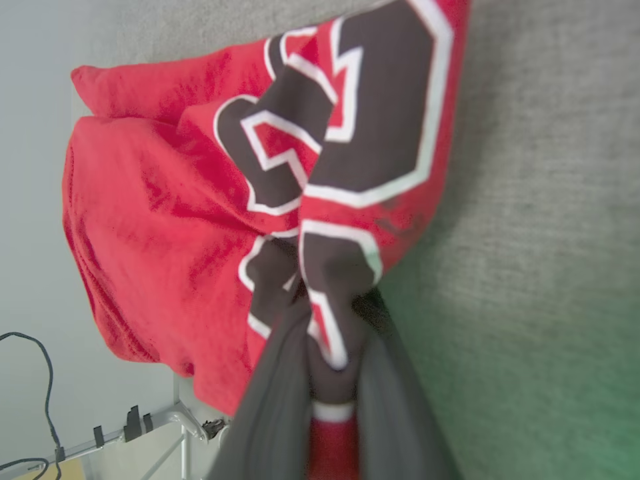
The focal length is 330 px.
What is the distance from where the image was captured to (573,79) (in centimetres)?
5.9

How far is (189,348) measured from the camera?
136 millimetres

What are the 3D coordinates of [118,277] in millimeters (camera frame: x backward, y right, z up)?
(-165, -101, -19)

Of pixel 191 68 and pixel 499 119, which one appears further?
pixel 191 68

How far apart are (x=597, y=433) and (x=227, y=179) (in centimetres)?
12.7

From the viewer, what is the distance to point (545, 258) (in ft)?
0.221

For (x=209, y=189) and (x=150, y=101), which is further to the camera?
(x=150, y=101)

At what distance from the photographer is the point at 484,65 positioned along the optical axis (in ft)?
0.226

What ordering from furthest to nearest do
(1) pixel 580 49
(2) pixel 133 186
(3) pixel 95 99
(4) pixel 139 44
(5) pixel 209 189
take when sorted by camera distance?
(4) pixel 139 44, (3) pixel 95 99, (2) pixel 133 186, (5) pixel 209 189, (1) pixel 580 49

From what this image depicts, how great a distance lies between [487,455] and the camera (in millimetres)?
85

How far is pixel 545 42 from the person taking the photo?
6.1cm

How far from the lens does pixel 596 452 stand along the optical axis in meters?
0.067

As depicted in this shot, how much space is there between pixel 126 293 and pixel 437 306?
151mm

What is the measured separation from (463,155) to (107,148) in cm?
15.5

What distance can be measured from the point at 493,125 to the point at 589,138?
0.018 meters

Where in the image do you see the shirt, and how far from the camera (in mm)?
[157, 220], 136 mm

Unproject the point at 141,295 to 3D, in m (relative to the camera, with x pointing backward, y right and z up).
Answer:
(-0.154, -0.083, -0.026)

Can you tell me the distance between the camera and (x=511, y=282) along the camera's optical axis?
7.3 cm
